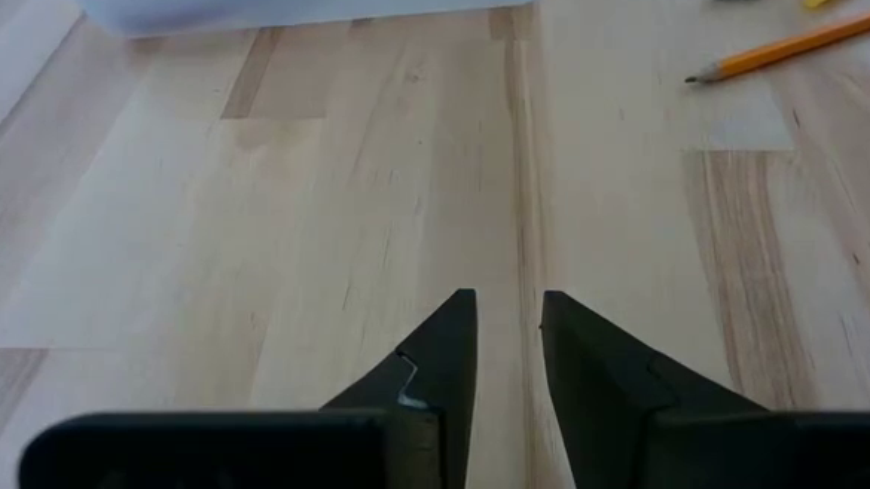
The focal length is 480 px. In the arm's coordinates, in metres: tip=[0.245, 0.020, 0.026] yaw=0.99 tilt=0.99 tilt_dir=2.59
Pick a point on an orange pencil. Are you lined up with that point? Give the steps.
Orange pencil: at (783, 49)
Going straight down, the gripper lands at: (507, 366)
Gap right in the picture ≈ 0.121 m
Gap up in the picture ≈ 0.126 m
Picture right, in the arm's axes = (cos(yaw), sin(yaw)) = (cos(0.99), sin(0.99)) = (0.549, 0.836)
Picture up, in the arm's axes = (-sin(yaw), cos(yaw)) = (-0.836, 0.549)
Move = gap right × picture right + gap up × picture up = 0.121 × (0.549, 0.836) + 0.126 × (-0.836, 0.549) = (-0.039, 0.170) m
New position = tip + move = (0.245, 0.020) + (-0.039, 0.170) = (0.206, 0.190) m
Distance to move = √((-0.039)² + 0.170²) = 0.174 m
Lined up (within 0.02 m)? 0.174 ≥ 0.02, so no
